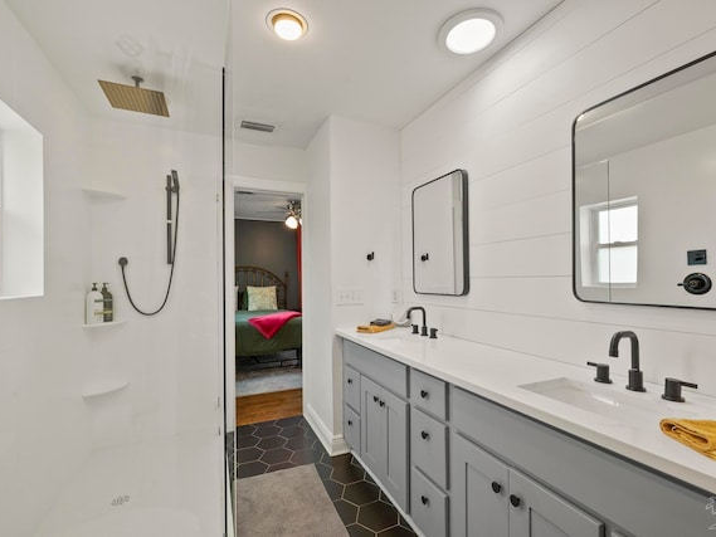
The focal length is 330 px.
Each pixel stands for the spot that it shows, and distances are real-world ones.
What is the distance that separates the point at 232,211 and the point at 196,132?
0.54 m

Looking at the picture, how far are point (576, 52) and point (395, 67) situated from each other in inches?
36.7

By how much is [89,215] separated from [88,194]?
102 millimetres

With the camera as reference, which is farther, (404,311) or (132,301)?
(404,311)

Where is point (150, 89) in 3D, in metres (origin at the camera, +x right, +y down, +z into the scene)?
(-0.92, -0.79, 1.52)

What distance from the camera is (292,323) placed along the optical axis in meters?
4.66

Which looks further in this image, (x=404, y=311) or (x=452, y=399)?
(x=404, y=311)

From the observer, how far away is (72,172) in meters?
1.18

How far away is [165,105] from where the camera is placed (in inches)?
64.6

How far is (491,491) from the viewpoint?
1086 mm

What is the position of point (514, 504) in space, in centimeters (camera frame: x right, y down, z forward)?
(48, 72, 99)

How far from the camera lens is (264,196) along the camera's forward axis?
5.10 meters

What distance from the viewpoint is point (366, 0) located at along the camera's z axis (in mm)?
1449

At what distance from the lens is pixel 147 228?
5.20 feet

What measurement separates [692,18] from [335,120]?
76.1 inches

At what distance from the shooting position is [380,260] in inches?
102

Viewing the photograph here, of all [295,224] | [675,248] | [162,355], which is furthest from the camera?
[295,224]

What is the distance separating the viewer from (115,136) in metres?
1.39

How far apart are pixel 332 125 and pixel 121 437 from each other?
219 cm

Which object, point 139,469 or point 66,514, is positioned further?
point 139,469

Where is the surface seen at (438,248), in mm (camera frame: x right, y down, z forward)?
(541, -134, 2169)

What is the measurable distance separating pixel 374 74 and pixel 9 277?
189cm

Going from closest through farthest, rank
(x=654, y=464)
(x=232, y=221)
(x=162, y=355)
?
(x=654, y=464) < (x=162, y=355) < (x=232, y=221)
